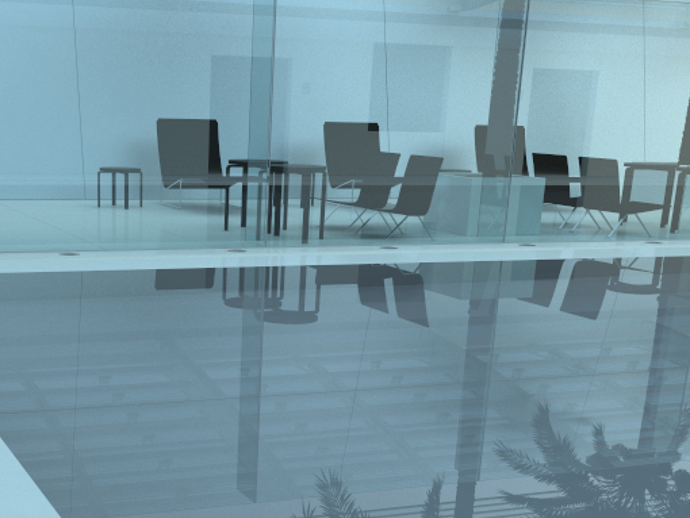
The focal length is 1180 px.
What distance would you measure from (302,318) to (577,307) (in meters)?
2.32

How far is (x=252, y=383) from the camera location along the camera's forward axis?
20.9 feet

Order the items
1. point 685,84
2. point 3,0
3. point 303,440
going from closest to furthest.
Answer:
point 303,440, point 3,0, point 685,84

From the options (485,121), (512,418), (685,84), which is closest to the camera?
(512,418)

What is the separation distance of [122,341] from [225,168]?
4812 mm

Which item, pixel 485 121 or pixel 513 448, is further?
pixel 485 121

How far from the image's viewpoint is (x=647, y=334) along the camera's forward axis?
27.7ft

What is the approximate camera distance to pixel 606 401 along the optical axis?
6370mm

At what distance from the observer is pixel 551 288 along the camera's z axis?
10478mm

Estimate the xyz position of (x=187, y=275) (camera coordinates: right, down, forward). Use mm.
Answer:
(-1367, 133, 10387)

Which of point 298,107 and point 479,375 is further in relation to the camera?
point 298,107

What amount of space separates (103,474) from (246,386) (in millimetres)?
1744

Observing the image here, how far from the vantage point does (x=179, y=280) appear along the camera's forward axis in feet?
33.0

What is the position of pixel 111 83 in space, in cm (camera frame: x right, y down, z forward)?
(-217, -161, 1132)

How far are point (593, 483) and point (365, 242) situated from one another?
8.00m

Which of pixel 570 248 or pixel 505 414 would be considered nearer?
pixel 505 414

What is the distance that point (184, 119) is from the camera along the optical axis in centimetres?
1169

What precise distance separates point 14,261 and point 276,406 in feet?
17.9

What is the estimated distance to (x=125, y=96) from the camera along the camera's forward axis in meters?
11.4

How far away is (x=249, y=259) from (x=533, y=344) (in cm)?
425

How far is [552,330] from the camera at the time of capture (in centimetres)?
843

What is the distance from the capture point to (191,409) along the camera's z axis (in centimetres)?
574

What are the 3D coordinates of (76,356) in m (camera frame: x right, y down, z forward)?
(-1.56, 0.55, 6.83)
